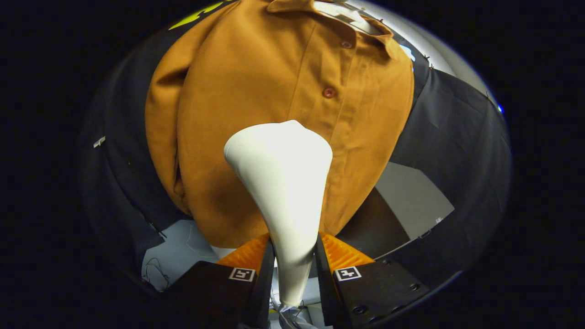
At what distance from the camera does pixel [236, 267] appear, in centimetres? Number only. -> 7.1
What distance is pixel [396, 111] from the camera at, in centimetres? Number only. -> 20.0
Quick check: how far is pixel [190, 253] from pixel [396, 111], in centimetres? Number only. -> 123.5
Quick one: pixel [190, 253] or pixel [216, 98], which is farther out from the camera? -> pixel [190, 253]
